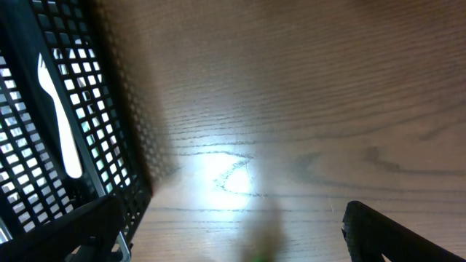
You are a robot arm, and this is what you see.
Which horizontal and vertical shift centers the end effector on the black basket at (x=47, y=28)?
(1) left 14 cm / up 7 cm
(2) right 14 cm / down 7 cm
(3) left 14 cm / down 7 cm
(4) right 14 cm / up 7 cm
(1) left 14 cm / up 7 cm
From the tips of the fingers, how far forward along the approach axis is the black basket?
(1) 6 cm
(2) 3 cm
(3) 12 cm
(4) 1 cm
(3) 12 cm
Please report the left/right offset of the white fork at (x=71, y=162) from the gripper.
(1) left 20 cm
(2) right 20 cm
(1) left 20 cm
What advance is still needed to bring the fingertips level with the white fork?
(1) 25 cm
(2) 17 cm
(2) 17 cm
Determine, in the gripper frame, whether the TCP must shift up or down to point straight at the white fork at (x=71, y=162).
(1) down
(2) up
(1) down
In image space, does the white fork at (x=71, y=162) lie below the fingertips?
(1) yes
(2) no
(2) no
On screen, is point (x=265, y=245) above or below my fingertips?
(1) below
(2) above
(1) below
